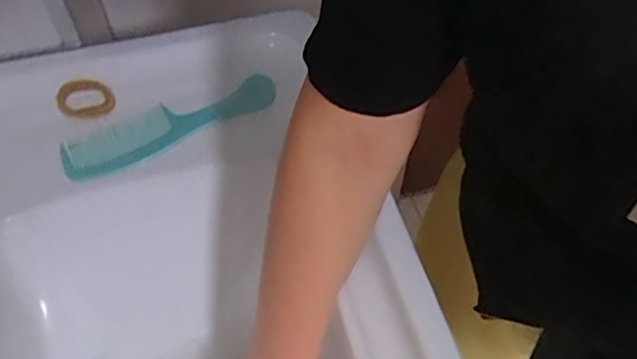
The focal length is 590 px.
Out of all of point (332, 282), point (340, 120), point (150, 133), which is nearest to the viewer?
point (340, 120)

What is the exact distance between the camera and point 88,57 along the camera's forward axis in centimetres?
61.3

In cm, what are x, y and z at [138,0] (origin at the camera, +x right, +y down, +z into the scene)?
(-26.5, -26.4, 86.7)

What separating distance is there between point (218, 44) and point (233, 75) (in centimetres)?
3.8

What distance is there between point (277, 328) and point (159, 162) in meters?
0.227

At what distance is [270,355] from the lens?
0.453 metres

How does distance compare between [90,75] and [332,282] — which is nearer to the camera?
[332,282]

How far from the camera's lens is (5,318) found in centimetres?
50.6

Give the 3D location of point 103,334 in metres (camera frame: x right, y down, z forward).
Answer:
(-0.203, 0.147, 0.557)

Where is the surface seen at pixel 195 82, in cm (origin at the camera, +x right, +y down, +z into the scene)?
(-12.7, -10.0, 60.6)

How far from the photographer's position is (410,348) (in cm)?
44.5

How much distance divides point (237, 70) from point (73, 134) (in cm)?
17.4

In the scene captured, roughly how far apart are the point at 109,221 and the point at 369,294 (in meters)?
0.263

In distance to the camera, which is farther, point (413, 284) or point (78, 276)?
point (78, 276)

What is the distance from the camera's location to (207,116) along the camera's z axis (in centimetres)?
60.0

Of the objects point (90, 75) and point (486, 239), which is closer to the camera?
point (486, 239)

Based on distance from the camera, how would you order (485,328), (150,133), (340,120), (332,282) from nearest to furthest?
(340,120), (332,282), (485,328), (150,133)

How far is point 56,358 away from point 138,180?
176 millimetres

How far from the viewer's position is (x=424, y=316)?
448 mm

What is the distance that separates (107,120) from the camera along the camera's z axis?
592 mm

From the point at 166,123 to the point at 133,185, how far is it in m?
0.072

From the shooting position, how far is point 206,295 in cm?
60.9

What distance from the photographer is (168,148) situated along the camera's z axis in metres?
0.583
